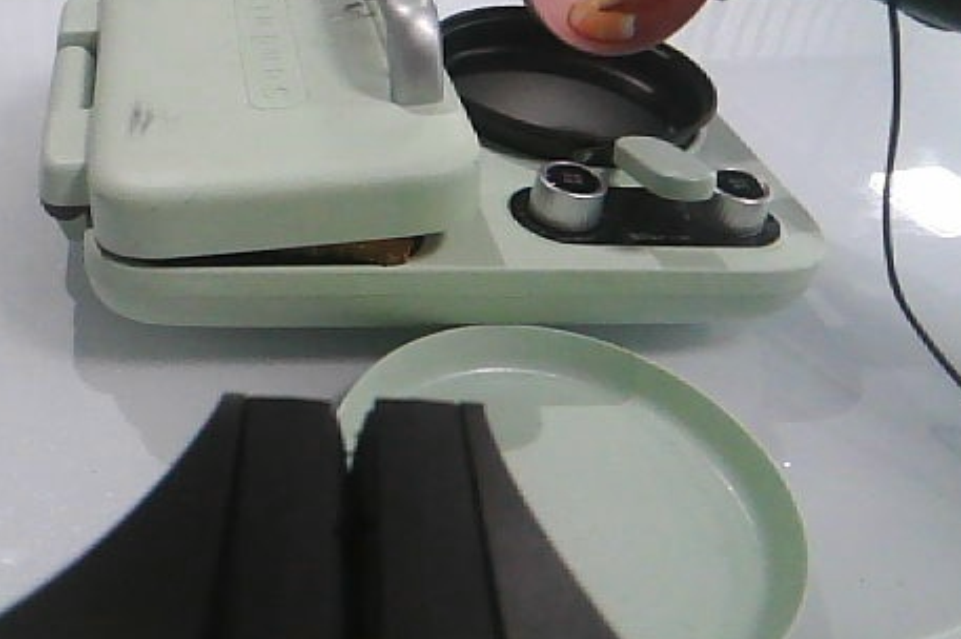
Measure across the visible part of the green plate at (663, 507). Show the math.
Physical span: about 17.5 cm
Opposite edges: (423, 339), (789, 628)
Apparent span = sqrt((789 - 423)^2 + (628 - 339)^2) = 466 px
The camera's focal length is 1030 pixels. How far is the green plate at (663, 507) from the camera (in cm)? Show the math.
Distance = focal length * physical span / apparent span = 1030 * 17.5 / 466 = 38.7 cm
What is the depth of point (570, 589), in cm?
8.4
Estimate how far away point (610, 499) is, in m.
0.412
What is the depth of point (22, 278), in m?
0.491
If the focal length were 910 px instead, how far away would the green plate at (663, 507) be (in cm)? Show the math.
Distance = focal length * physical span / apparent span = 910 * 17.5 / 466 = 34.2 cm
